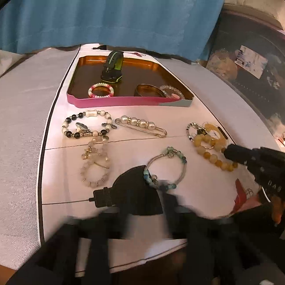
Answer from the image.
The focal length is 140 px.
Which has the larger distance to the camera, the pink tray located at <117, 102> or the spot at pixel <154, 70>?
the spot at pixel <154, 70>
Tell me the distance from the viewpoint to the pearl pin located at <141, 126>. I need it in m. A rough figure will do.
It's about 0.19 m away.
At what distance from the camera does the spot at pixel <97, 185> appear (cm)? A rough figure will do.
I'd estimate 12 cm.
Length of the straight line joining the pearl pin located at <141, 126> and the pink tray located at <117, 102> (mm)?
Just about 58 mm.
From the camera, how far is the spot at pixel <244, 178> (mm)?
It's 172 mm away.
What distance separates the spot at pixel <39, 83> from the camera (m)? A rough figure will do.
The depth is 0.22 m.
